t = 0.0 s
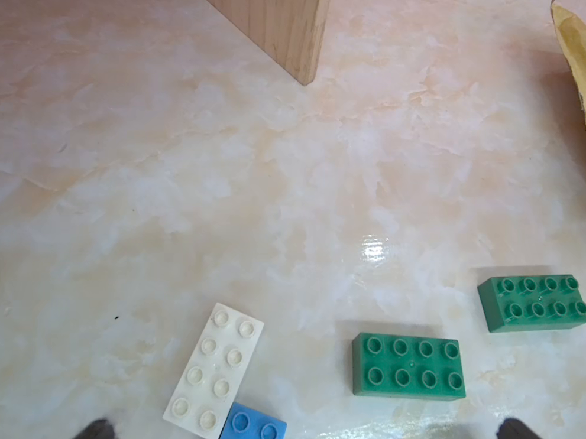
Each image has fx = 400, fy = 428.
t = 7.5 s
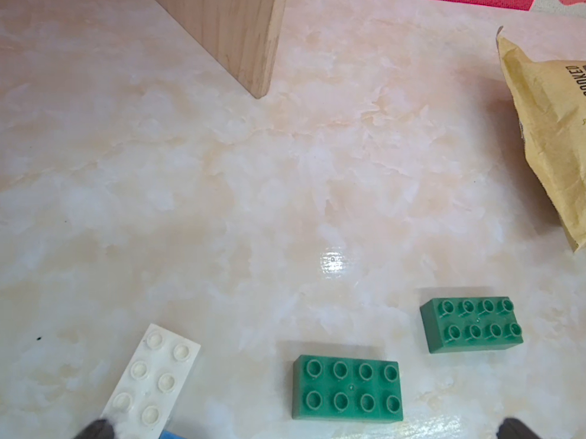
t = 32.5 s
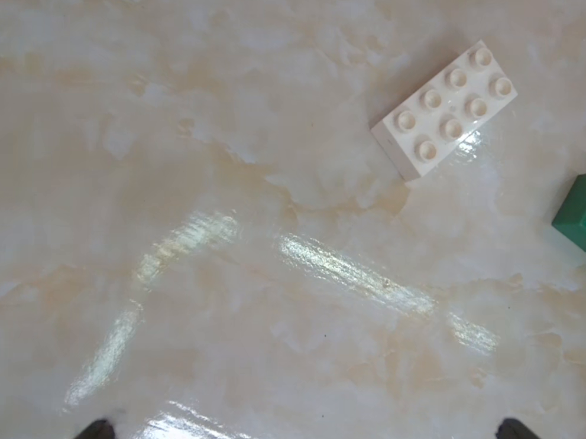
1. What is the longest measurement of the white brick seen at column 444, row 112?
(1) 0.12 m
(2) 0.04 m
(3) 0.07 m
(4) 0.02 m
(3) 0.07 m
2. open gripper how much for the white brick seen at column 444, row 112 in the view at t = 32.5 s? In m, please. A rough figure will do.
0.03 m
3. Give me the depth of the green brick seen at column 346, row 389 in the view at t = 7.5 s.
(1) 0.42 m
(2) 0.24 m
(2) 0.24 m
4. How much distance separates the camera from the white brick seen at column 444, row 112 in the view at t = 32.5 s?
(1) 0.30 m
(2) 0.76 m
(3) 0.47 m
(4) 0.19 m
(4) 0.19 m
